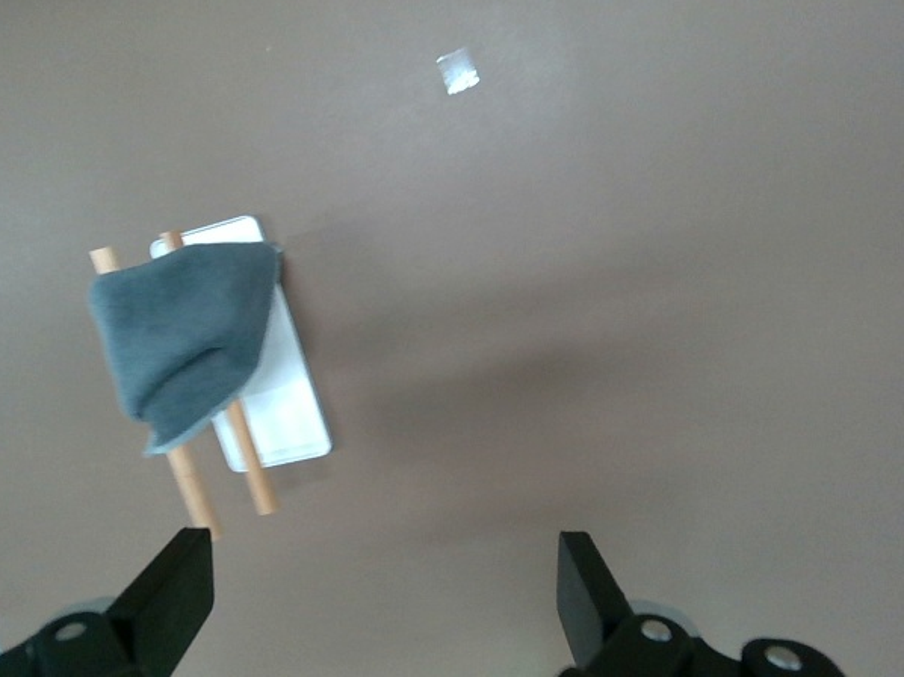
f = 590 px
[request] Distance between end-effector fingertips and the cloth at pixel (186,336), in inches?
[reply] 12.2
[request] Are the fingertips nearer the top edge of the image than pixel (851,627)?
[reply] yes
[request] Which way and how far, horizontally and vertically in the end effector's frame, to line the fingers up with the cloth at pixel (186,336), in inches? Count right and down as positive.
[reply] [-6.4, -1.1]
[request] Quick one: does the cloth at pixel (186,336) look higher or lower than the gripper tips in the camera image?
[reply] higher
